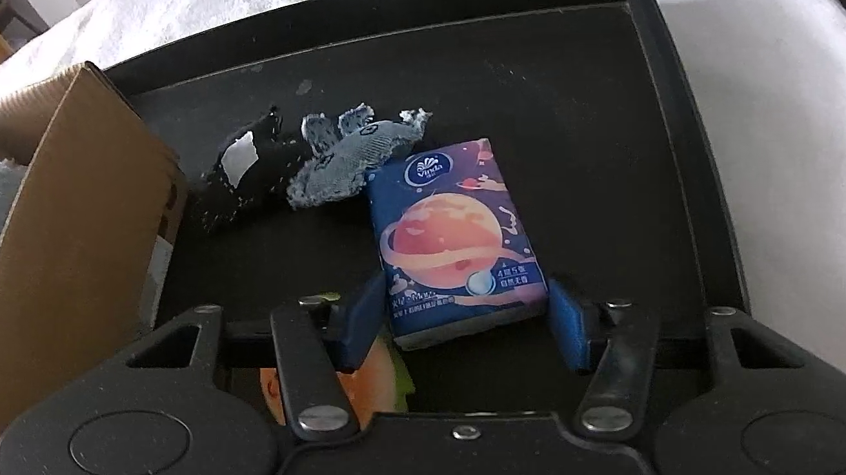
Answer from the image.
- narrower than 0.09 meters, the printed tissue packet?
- yes
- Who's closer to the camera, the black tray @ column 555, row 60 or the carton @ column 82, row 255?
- the carton
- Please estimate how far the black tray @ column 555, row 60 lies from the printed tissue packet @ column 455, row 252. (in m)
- 0.128 meters
